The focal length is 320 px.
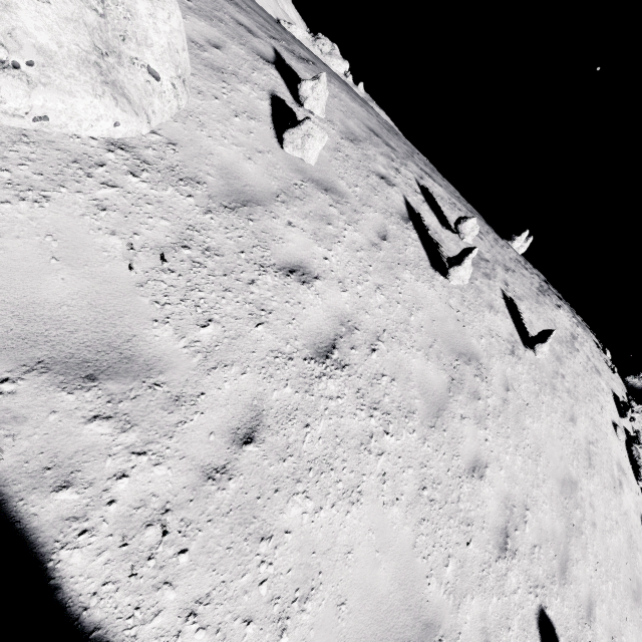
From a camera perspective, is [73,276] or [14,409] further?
[73,276]

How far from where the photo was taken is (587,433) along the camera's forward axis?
9.34 metres

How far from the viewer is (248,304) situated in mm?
3566

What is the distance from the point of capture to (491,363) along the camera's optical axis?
22.0ft

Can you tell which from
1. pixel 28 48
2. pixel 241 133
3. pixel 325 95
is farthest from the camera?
pixel 325 95

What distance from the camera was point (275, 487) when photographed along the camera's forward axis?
9.81ft

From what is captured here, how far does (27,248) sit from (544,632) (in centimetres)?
798

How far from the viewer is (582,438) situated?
29.0ft

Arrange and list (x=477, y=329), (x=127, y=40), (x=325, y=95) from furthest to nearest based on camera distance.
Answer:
1. (x=477, y=329)
2. (x=325, y=95)
3. (x=127, y=40)

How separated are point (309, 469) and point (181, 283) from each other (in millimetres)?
2277

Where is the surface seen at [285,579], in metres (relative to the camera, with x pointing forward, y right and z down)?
(2.76, -0.31, 2.22)

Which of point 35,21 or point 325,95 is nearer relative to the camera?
point 35,21

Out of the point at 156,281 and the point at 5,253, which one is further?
the point at 156,281

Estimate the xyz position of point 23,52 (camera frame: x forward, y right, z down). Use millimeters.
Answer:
(2648, -2454, -2214)

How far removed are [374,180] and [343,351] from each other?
172 inches

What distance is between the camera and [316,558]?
118 inches

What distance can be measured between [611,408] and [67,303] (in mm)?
17975

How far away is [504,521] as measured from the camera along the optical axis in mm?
5047

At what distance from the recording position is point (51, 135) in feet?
9.73

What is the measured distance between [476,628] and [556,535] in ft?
10.5

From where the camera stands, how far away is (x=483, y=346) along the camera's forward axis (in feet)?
22.3

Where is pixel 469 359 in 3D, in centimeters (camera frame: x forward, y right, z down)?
(621, 288, 75)

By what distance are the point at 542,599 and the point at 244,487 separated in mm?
5487
